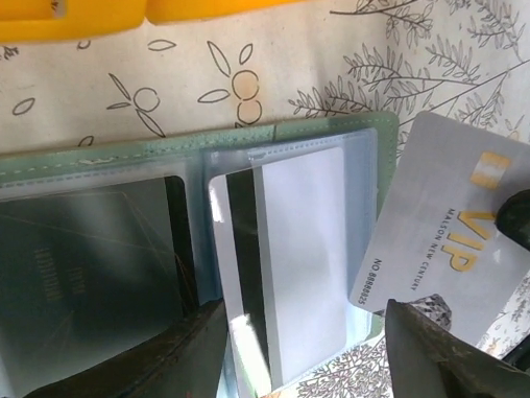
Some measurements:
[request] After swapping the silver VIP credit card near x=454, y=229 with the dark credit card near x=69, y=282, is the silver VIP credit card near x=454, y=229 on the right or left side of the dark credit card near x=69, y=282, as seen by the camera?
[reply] left
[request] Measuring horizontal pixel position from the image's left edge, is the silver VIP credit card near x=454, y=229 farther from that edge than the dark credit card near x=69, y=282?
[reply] yes
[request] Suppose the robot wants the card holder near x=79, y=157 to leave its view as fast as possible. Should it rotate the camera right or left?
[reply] right
